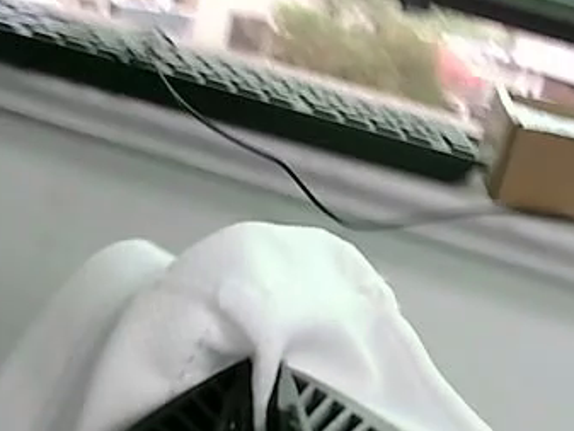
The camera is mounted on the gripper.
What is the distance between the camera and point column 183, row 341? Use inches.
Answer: The depth is 5.5 inches.
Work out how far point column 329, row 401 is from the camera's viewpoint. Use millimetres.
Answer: Its depth is about 119 millimetres.
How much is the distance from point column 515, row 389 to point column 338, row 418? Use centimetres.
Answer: Looks like 44.4 centimetres.
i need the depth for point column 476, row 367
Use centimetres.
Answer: Looks like 52.3 centimetres.
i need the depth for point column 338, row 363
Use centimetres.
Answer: Maybe 14.7 centimetres.
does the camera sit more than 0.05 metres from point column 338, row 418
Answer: yes
